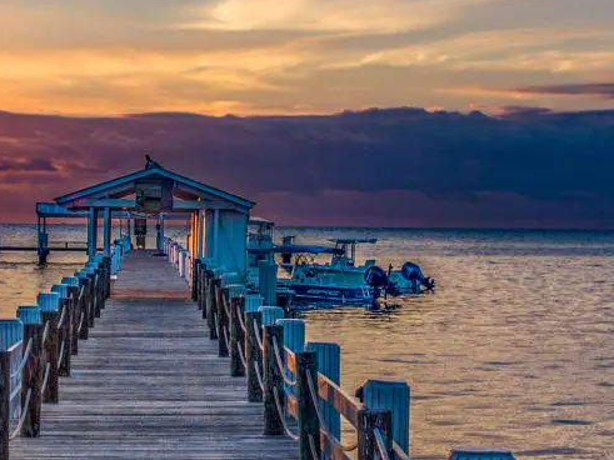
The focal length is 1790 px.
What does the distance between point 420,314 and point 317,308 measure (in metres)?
3.57

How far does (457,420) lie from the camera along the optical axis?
24.7m

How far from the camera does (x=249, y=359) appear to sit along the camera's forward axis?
52.1 feet

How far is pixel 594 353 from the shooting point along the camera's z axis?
3763 centimetres

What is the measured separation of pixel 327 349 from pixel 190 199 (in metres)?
33.9

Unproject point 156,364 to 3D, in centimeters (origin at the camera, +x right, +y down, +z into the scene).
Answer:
(-158, 141, 1862)

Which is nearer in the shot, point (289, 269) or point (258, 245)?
point (258, 245)

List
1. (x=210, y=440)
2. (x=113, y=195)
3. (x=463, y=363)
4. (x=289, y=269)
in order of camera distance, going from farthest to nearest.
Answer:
(x=289, y=269)
(x=113, y=195)
(x=463, y=363)
(x=210, y=440)

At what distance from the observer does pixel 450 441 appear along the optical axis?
2241 cm

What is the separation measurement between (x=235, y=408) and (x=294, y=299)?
42.9m

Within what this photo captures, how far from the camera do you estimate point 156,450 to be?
1271 cm

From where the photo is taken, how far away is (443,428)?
23890mm

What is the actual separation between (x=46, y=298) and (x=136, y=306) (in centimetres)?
1146

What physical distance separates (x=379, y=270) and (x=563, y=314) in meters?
10.5

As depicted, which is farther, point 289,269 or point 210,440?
point 289,269

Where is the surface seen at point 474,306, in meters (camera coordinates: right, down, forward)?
(5.36, 2.49, 58.31)

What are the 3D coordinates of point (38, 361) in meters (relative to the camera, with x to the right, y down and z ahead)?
(-2.11, 1.04, 13.87)

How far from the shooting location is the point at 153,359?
19181 millimetres

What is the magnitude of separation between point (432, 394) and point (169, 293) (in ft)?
16.5

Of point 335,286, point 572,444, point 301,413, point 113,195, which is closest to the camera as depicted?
point 301,413

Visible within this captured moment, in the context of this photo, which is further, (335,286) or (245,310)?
(335,286)

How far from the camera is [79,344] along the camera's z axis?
20540 millimetres

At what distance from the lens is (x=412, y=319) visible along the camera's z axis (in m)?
50.7
